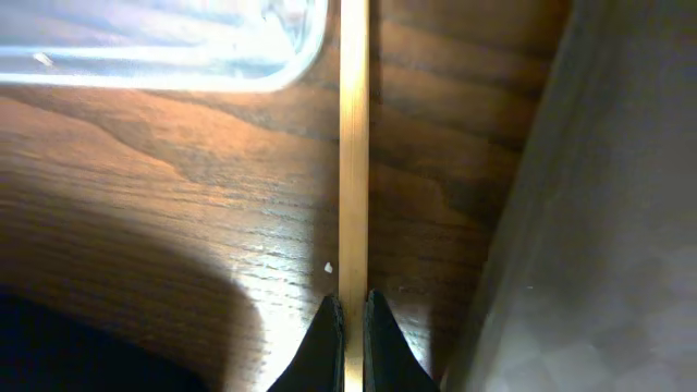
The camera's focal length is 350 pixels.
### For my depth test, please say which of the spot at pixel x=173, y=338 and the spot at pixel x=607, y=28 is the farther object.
Looking at the spot at pixel x=173, y=338 and the spot at pixel x=607, y=28, the one further back is the spot at pixel x=173, y=338.

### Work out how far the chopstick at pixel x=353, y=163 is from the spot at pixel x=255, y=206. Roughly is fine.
The segment joining the chopstick at pixel x=353, y=163 and the spot at pixel x=255, y=206 has a length of 3 centimeters.

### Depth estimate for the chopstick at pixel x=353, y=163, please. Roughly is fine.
The depth at the chopstick at pixel x=353, y=163 is 10 centimeters.

